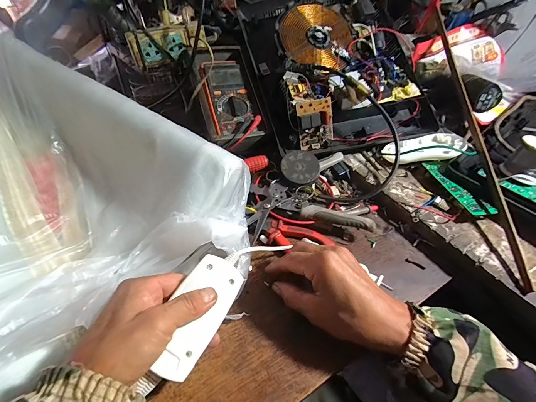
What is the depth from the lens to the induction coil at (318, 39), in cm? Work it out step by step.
Edges: (279, 38), (353, 38)
Actual span across the view: about 13.9 cm
Span in pixels = 353 - 279 = 74 px
Focal length: about 280 px
Depth = focal length * actual span / span in pixels = 280 * 13.9 / 74 = 52.6 cm
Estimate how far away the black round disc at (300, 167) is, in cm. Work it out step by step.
Edges: (280, 167), (319, 167)
Actual span across the view: about 5.8 cm
Span in pixels = 319 - 280 = 39 px
Depth = focal length * actual span / span in pixels = 280 * 5.8 / 39 = 41.6 cm
